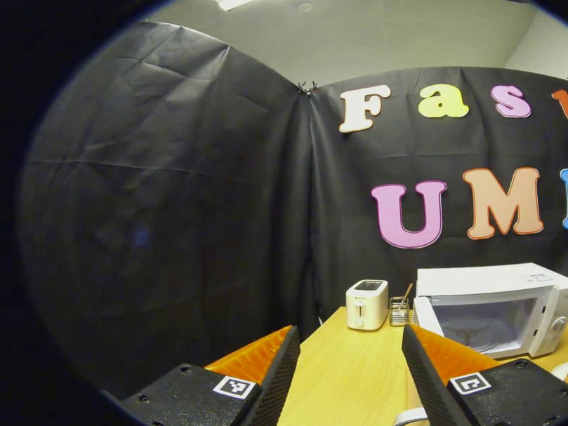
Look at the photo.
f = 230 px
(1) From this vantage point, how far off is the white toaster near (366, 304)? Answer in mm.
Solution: 612
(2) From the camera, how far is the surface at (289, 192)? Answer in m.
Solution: 1.055
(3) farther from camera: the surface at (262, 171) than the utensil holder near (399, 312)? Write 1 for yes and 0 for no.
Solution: 1
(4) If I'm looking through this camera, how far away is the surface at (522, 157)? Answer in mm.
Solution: 498
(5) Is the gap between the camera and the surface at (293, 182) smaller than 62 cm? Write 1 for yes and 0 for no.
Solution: 0
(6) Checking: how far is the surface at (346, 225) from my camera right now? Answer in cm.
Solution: 100.9
